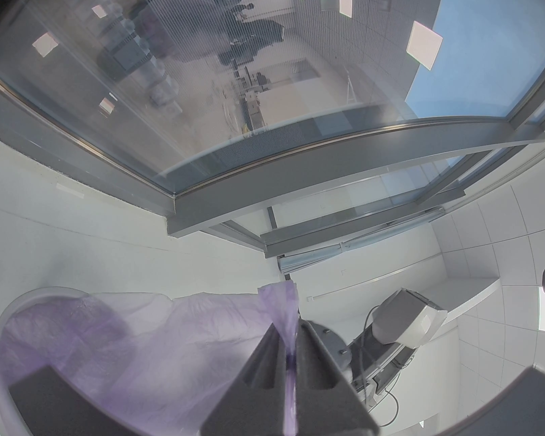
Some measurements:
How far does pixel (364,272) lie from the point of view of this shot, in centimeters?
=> 258.7 cm
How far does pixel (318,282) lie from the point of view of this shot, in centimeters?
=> 268.5 cm
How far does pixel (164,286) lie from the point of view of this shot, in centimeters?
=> 57.4 cm
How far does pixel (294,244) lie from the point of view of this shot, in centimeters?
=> 200.5 cm
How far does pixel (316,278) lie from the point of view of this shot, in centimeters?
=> 270.2 cm
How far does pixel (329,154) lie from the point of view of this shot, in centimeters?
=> 59.5 cm
